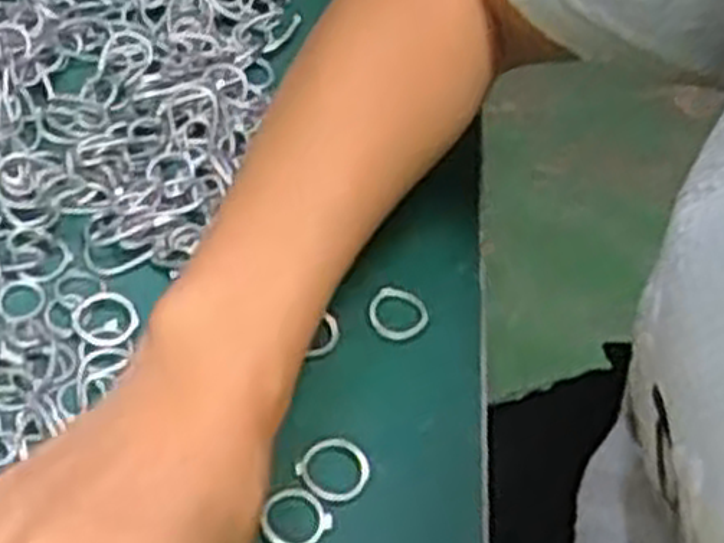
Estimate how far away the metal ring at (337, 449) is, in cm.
37.1
